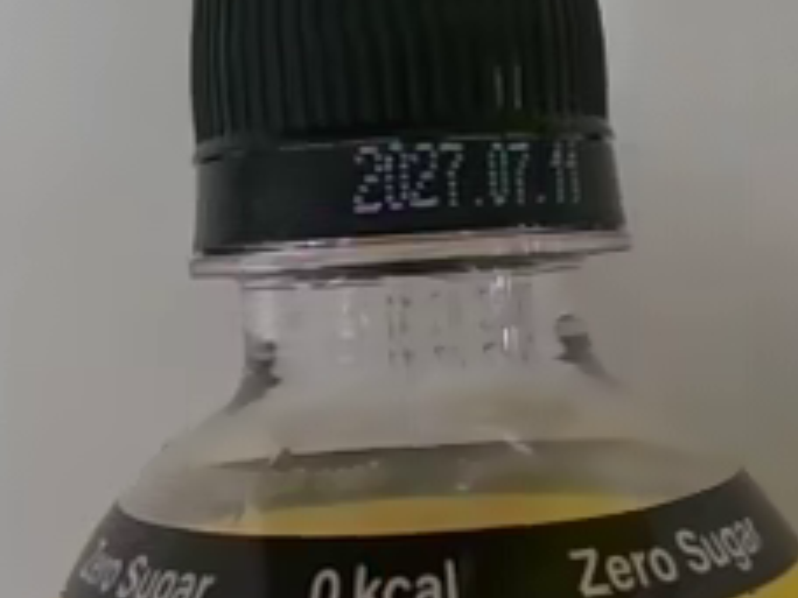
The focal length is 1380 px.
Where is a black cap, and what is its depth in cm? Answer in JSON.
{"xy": [397, 75], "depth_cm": 9.8}
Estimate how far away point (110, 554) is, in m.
0.10
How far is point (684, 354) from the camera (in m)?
0.15
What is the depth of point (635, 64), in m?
0.14
